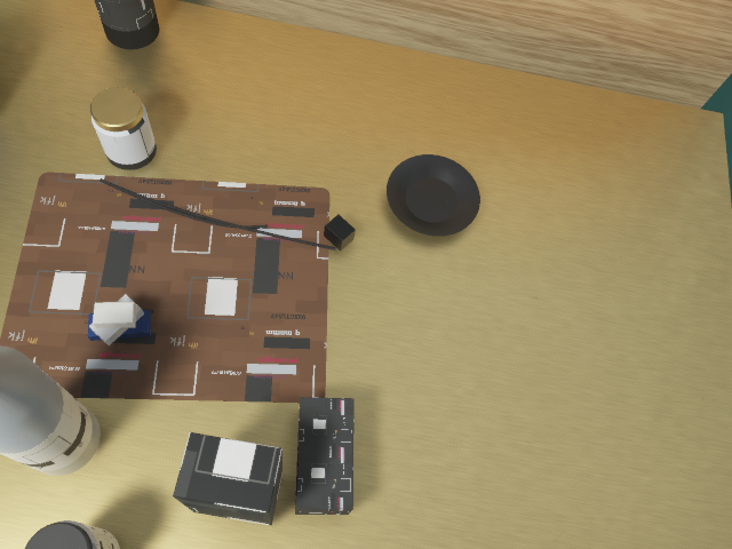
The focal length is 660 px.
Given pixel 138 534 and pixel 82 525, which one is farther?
pixel 138 534

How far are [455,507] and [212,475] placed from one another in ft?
1.106

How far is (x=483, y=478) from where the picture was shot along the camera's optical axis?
86.1 centimetres

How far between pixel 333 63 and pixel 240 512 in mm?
747

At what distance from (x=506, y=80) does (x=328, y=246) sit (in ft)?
1.501

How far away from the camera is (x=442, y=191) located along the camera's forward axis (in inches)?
40.77

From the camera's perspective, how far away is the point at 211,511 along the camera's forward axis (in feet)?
2.474

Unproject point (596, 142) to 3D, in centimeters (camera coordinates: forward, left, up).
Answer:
(111.7, -38.9, 22.3)

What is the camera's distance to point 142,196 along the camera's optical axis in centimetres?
97.2

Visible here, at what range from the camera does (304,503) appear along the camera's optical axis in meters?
0.757

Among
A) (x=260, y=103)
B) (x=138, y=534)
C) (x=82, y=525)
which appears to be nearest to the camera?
(x=82, y=525)

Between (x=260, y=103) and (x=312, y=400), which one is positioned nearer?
(x=312, y=400)

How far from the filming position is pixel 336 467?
0.778 metres

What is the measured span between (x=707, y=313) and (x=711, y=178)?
0.254 meters

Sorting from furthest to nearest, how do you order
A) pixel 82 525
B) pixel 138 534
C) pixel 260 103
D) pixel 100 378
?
pixel 260 103
pixel 100 378
pixel 138 534
pixel 82 525

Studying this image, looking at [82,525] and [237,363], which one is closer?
[82,525]

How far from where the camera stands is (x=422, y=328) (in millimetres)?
940

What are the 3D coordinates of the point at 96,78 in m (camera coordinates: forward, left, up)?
(1.057, 0.431, 0.314)

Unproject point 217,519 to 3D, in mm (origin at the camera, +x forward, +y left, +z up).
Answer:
(805, 180, -299)

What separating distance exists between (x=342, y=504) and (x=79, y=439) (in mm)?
310

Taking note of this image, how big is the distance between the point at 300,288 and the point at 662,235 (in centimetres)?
58.3

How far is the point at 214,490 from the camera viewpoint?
65.7 centimetres

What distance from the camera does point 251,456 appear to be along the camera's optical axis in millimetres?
674
